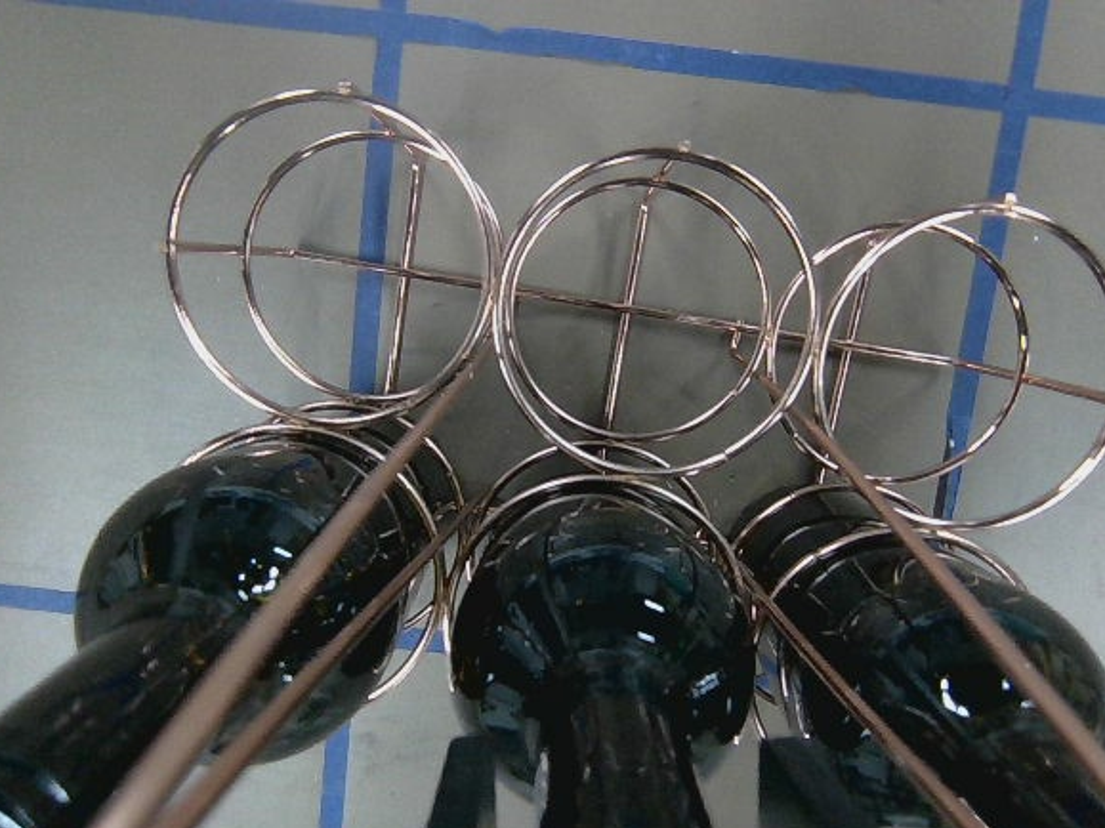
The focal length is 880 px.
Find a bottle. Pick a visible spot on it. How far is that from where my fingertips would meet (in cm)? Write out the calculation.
Where the fingertips would meet: at (626, 784), depth ≈ 16.0 cm
Bottle: at (604, 647), depth ≈ 18.6 cm
Ahead = object depth - fingertip depth = 18.6 - 16.0 = 2.6 cm
Right of the fingertips ≈ -0.3 cm
Down from the fingertips ≈ -1.9 cm
Straight-line distance = sqrt(ahead^2 + right^2 + down^2) = sqrt(2.6^2 + (-0.3)^2 + (-1.9)^2) = 3.2 cm
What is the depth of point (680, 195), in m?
0.335
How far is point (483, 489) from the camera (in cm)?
35.7
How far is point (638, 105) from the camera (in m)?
0.331
